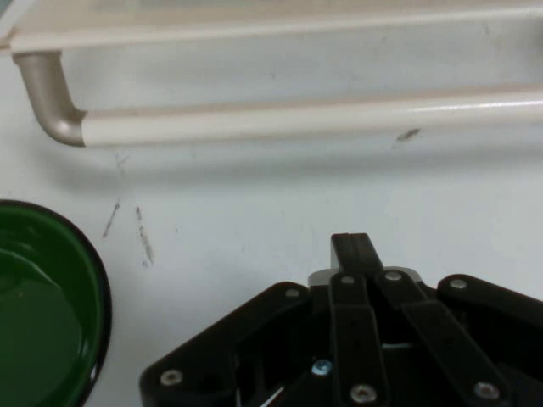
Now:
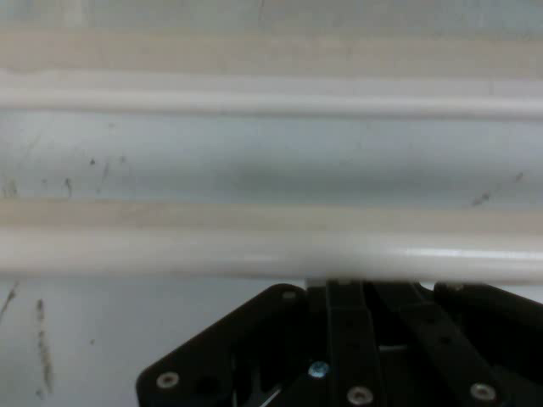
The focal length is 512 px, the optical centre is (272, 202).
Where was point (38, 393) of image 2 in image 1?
[144, 263]
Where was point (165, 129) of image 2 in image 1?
[209, 90]
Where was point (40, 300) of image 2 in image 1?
[137, 207]
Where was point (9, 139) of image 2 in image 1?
[99, 106]
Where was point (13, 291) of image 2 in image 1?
[117, 203]
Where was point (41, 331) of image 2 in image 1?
[141, 226]
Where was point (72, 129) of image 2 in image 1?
[143, 95]
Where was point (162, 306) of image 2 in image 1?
[221, 205]
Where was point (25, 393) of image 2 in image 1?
[135, 266]
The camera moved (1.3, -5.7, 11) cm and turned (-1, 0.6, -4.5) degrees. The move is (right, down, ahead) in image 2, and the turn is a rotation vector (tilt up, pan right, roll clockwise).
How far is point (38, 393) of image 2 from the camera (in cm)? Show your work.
Same point in image 1: (144, 263)
Lens distortion: small
Corrected for the turn = (144, 263) rotated by (1, -0.6, 4.5) degrees = (134, 244)
Shift in y = 244 - 393 = -149 px
Pixels from centre = 244 - 202 = 42 px
Depth = (focal length × move down - pixels from centre × move ahead) / shift = (512 × (-5.7) - 42 × 11) / (-149) = (-2918.4 - 462) / (-149) = -3380.4 / (-149) = 22.7 cm
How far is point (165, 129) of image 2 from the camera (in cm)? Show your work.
Same point in image 1: (209, 90)
Lens distortion: small
Corrected for the turn = (209, 90) rotated by (1, -0.6, 4.5) degrees = (213, 76)
Shift in y = 76 - 129 = -53 px
Pixels from centre = 76 - 202 = -126 px
Depth = (focal length × move down - pixels from centre × move ahead) / shift = (512 × (-5.7) - (-126) × 11) / (-53) = (-2918.4 - (-1386)) / (-53) = -1532.4 / (-53) = 28.9 cm
